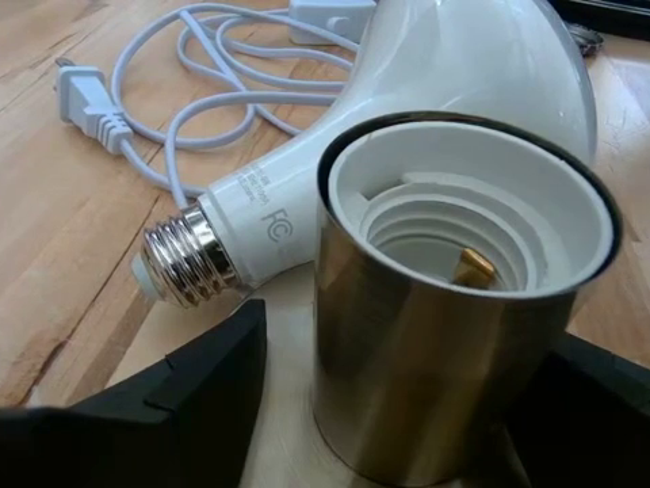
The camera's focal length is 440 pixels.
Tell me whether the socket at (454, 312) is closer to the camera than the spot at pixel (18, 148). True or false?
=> true
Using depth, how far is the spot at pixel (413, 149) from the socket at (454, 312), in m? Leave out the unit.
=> 0.040
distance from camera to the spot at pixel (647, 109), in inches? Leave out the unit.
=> 11.5
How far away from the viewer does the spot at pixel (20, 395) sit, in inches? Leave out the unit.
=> 4.4
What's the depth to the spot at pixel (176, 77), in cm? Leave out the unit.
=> 24.4
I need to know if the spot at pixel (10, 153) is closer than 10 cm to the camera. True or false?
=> false
